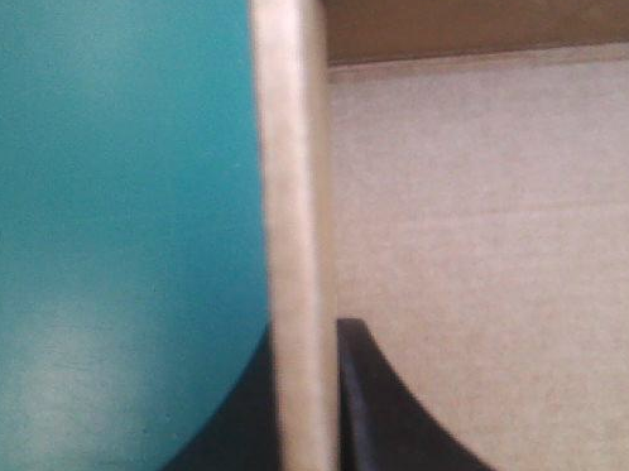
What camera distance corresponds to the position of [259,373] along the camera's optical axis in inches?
3.76

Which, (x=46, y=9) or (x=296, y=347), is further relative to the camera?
(x=46, y=9)

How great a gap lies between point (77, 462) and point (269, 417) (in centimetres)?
26.3

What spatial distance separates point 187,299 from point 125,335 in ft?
0.114

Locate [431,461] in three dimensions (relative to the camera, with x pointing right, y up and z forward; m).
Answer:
(0.013, -0.026, 0.073)

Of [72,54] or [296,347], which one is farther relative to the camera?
[72,54]

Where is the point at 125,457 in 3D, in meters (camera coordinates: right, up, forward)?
(-0.091, -0.106, 0.308)

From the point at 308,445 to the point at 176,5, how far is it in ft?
1.027

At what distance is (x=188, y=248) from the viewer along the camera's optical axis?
12.64 inches

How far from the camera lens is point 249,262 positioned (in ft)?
1.040

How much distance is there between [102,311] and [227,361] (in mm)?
68

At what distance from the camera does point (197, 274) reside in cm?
31.9

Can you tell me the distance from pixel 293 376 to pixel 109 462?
27.1cm

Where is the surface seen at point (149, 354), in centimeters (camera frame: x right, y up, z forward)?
(-8.2, -5.9, 31.4)

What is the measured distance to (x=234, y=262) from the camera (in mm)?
318

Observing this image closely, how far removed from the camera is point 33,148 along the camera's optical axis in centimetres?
33.2

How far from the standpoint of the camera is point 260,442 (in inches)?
3.07

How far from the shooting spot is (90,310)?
31.8 cm

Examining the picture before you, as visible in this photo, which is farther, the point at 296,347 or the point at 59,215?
the point at 59,215

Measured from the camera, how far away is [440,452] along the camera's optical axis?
0.075 metres

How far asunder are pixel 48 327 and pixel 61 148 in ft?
0.307
